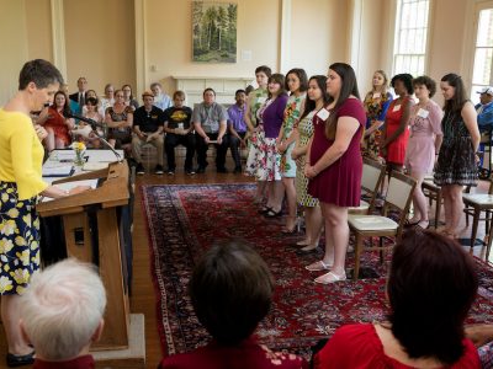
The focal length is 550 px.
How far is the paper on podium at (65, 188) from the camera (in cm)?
334.4
